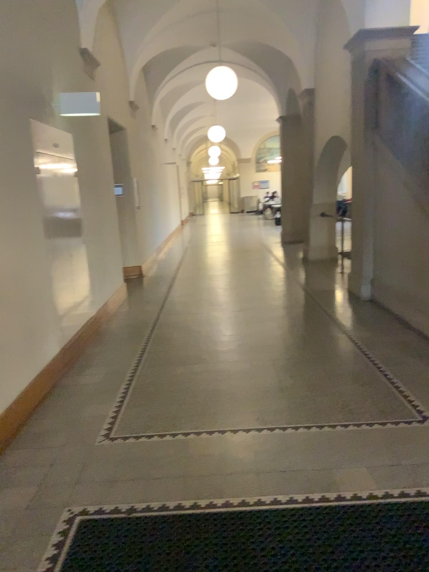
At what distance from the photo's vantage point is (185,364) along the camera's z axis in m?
4.27

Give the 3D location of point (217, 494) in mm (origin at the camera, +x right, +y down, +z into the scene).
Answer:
(16, 1102, 2438)

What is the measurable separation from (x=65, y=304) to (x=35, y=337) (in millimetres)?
784

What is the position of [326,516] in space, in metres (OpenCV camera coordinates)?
(0.53, 1.12, 2.24)

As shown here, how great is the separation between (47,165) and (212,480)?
2.98 metres

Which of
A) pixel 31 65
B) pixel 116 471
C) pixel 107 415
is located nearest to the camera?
pixel 116 471

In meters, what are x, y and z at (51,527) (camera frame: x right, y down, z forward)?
(-0.78, 1.18, 2.27)

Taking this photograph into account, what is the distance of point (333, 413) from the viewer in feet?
10.5

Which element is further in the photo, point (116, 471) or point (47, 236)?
point (47, 236)

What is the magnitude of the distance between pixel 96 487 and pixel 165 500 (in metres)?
0.41

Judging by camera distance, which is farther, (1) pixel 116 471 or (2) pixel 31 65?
(2) pixel 31 65

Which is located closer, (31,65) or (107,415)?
(107,415)

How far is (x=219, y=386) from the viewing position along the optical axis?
3760mm

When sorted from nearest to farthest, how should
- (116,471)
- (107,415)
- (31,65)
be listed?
(116,471) < (107,415) < (31,65)

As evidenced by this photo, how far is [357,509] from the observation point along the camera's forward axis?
2.27 meters

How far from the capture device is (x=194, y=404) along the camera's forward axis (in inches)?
137

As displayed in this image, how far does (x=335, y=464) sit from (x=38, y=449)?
71.0 inches

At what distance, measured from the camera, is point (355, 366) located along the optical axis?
3.99 m

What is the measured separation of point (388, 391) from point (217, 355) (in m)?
1.58

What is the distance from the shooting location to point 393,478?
8.17ft

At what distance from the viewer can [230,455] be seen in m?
2.78

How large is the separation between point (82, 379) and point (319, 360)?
81.0 inches

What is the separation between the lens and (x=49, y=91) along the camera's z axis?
435cm
